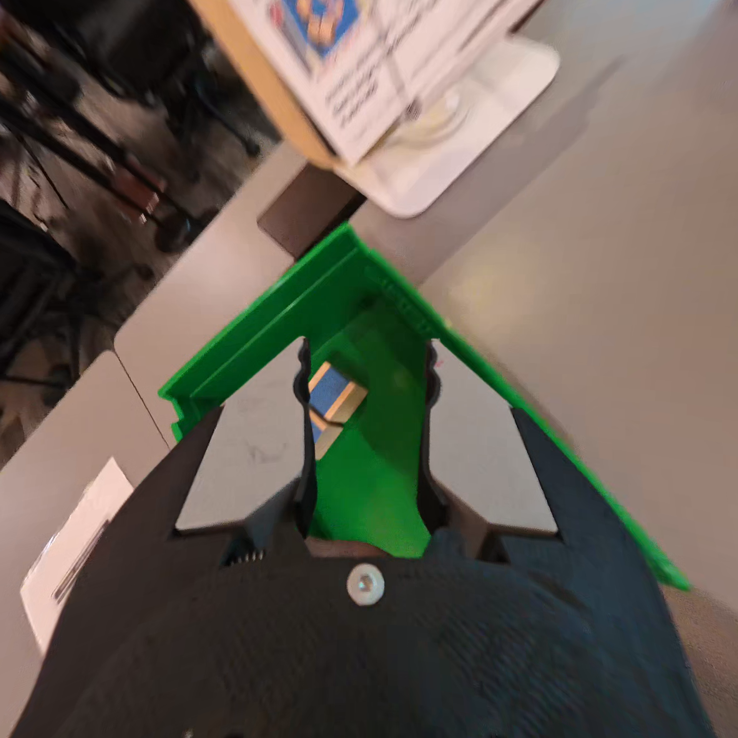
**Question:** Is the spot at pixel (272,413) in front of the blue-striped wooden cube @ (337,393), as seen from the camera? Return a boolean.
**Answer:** true

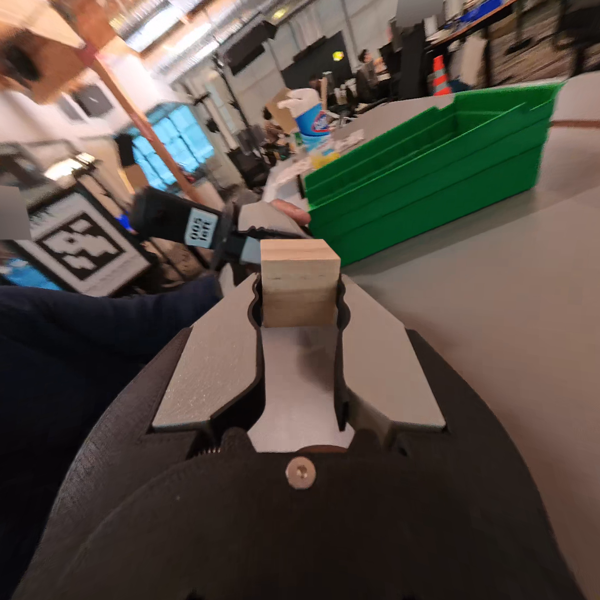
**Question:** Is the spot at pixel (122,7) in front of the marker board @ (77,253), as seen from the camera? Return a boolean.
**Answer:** false

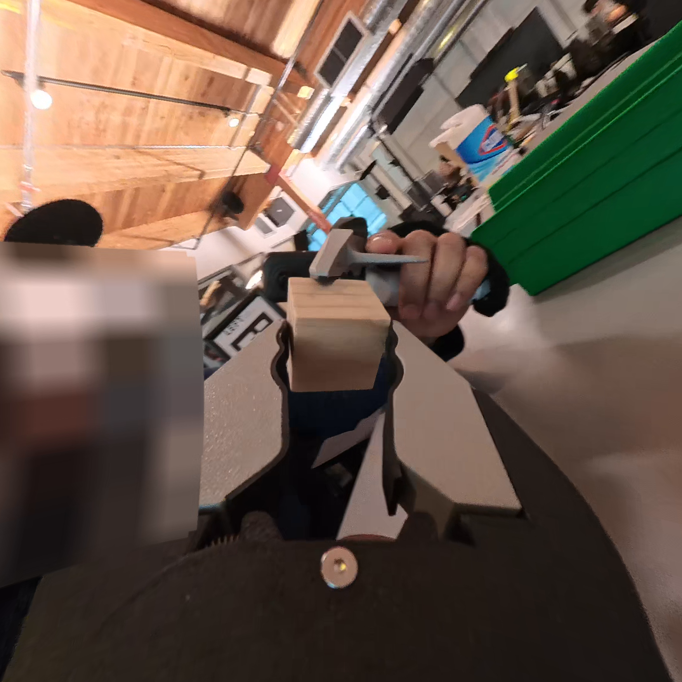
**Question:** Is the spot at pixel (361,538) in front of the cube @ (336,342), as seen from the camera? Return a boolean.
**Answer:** false

